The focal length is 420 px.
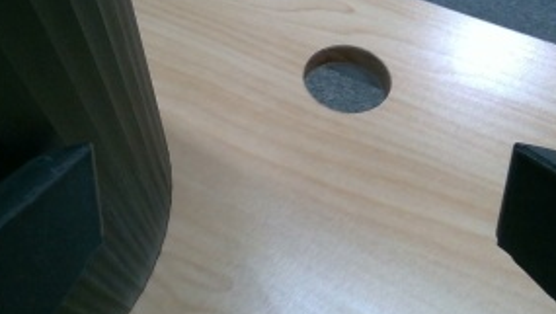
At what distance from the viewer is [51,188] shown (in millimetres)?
70

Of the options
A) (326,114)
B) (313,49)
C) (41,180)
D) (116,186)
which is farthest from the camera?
(313,49)

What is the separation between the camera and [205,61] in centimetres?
24.2

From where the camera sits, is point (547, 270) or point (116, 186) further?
point (116, 186)

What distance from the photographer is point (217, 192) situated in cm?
20.3

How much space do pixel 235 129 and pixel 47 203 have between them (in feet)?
0.502

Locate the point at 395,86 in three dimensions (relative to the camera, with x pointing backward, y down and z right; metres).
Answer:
(-0.237, -0.039, 0.065)

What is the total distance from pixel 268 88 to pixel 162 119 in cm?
6.0

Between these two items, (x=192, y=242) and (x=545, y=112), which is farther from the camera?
(x=545, y=112)

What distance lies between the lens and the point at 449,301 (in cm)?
18.3

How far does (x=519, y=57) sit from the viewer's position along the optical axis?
0.251 m

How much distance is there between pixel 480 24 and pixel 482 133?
0.273ft

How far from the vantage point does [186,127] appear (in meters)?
0.220

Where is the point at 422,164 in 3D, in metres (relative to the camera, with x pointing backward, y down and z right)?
(-0.214, 0.004, 0.071)

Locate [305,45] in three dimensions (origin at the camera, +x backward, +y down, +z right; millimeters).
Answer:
(-251, -66, 16)

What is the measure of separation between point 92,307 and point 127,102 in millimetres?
70

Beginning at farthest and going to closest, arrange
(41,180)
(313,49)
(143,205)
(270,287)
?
(313,49)
(270,287)
(143,205)
(41,180)

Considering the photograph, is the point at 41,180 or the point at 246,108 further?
the point at 246,108

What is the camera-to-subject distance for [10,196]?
0.214ft

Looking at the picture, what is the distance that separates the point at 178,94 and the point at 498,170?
17.0 cm

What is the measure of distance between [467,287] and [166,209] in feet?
0.440

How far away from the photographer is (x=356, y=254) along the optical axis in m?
0.191

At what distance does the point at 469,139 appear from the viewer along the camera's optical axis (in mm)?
222
